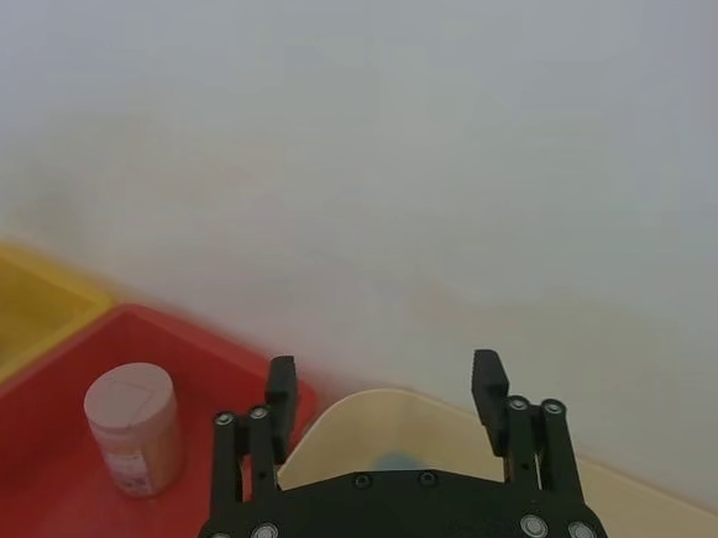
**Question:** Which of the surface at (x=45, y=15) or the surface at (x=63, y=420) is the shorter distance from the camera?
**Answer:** The surface at (x=45, y=15).

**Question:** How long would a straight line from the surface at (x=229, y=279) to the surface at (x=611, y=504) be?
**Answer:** 28.7 centimeters.

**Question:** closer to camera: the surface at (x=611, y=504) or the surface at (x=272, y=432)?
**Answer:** The surface at (x=272, y=432).

